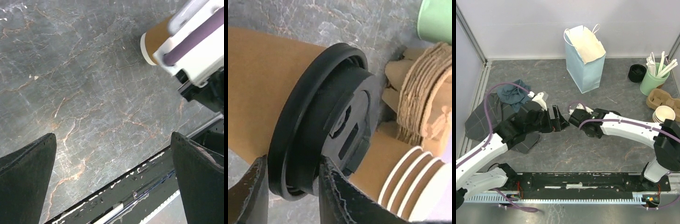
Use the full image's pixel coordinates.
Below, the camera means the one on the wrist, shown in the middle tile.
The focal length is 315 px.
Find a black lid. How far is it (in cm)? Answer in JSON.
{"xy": [325, 123], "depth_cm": 13.2}
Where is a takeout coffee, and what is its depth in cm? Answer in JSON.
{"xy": [238, 94], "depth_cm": 15.1}
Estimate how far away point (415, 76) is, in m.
0.363
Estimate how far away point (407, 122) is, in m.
0.399
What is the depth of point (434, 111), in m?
0.428
